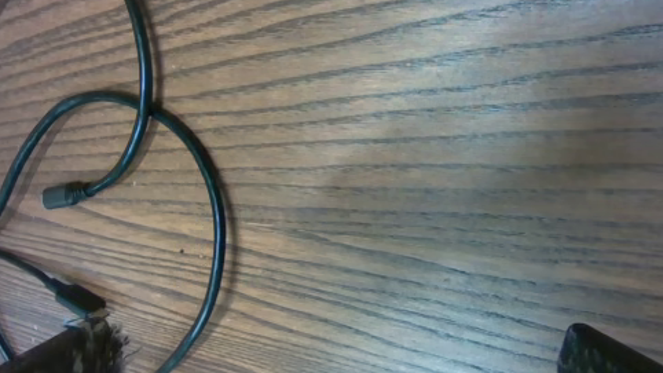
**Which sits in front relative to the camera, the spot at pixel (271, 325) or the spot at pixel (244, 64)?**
spot at pixel (244, 64)

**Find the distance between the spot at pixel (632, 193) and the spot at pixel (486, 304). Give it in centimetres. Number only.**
5.8

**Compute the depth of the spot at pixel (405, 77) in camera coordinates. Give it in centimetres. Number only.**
14.5

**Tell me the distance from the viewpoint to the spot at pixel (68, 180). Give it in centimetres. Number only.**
22.8

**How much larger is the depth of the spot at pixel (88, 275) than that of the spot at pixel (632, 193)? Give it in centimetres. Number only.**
11.4

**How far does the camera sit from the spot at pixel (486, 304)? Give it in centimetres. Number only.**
15.2

